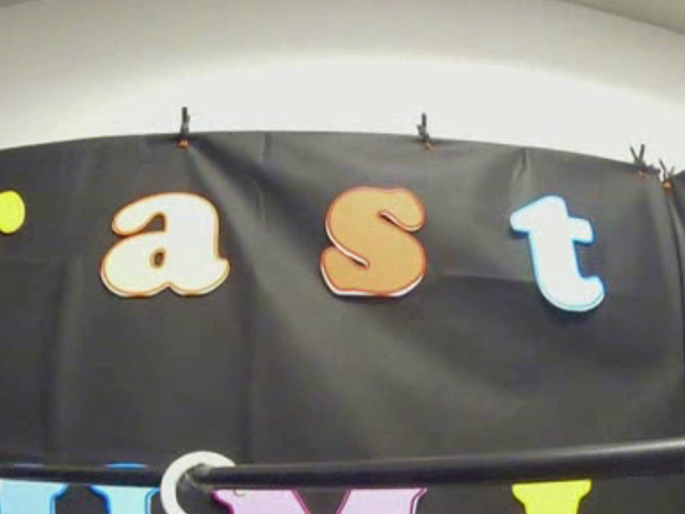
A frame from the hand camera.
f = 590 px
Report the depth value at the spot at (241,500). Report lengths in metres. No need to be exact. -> roughly 0.78 metres
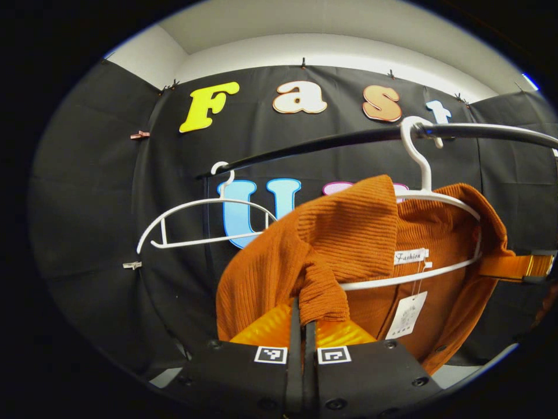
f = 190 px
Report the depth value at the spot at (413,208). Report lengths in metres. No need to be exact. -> roughly 0.16 metres
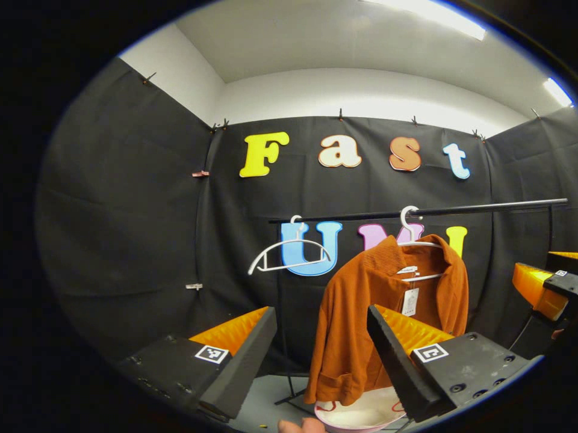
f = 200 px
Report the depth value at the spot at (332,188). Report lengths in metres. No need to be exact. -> roughly 1.01 metres
